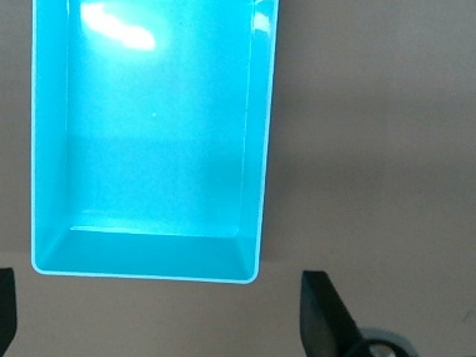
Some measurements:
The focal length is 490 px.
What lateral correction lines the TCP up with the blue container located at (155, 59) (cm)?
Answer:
Left: 3.1 cm
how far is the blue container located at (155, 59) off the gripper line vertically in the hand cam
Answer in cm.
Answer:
Up: 9.1 cm
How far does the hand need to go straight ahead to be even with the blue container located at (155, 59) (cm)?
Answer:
42.9 cm
